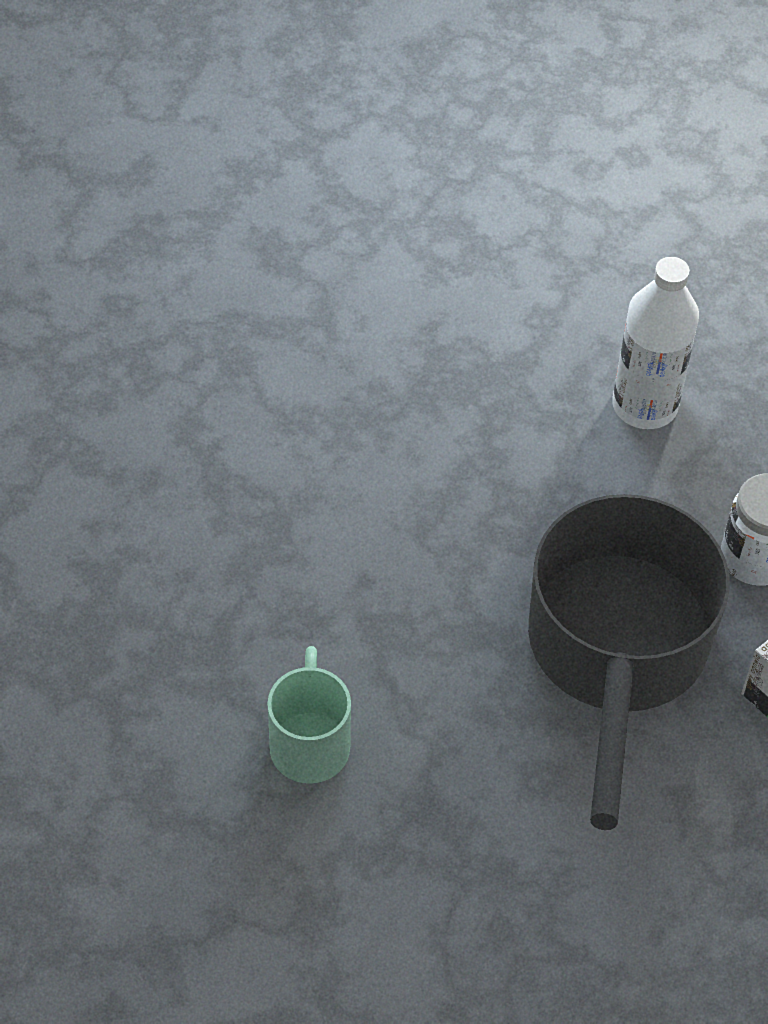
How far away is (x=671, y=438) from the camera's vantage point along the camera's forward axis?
6.687 ft

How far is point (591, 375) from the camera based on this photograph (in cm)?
208.0

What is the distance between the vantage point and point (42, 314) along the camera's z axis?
2.108 meters

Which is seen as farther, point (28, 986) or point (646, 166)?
point (646, 166)

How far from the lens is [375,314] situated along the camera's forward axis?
2.118 metres

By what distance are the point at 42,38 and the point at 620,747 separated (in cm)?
109.7

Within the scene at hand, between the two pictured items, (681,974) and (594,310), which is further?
(594,310)

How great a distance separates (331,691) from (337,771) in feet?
0.232

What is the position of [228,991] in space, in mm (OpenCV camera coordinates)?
(-126, 387, 1711)

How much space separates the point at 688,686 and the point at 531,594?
162 millimetres

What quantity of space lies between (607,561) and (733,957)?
0.393 meters

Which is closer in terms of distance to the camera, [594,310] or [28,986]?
[28,986]

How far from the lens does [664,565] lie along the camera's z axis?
1943mm

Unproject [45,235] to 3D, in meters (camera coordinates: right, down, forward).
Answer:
(-0.346, -0.283, 2.168)

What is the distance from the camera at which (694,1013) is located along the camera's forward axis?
171.0cm

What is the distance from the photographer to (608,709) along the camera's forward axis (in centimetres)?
174.9

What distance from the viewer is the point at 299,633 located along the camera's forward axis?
6.249 ft
